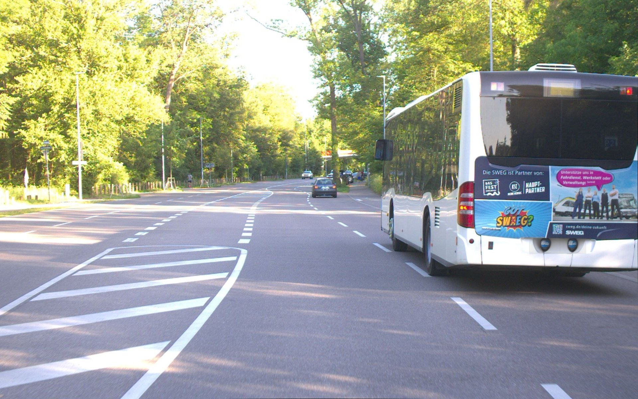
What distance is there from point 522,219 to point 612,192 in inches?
44.8

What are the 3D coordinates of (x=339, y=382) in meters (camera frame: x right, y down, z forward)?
(0.17, 1.40, 8.54)

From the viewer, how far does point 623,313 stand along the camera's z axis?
1290 cm

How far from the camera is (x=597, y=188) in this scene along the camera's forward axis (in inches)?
540

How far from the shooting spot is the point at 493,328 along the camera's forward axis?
11.6 meters

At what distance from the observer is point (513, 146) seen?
13.6 meters

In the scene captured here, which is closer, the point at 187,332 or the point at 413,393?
the point at 413,393

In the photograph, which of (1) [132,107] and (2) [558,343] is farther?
(1) [132,107]

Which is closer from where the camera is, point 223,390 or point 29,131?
point 223,390

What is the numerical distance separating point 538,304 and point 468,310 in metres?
1.28

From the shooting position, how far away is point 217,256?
20853 mm

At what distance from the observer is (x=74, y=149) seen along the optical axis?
79984 millimetres

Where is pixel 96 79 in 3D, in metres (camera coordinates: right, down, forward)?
(-15.07, -7.85, 78.01)

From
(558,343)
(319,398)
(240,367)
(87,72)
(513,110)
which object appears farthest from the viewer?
(87,72)

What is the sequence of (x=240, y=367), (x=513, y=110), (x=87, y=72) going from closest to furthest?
(x=240, y=367) < (x=513, y=110) < (x=87, y=72)

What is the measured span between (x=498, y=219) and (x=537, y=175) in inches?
28.1

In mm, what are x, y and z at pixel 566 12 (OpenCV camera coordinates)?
(13479, -9818, 61618)

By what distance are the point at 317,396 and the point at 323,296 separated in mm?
6404

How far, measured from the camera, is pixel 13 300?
13.7 m

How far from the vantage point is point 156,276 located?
16.9m

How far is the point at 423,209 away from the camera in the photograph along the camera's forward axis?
19.3m

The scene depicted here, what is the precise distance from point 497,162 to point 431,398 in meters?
6.16

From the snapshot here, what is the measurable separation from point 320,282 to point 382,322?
14.1 ft
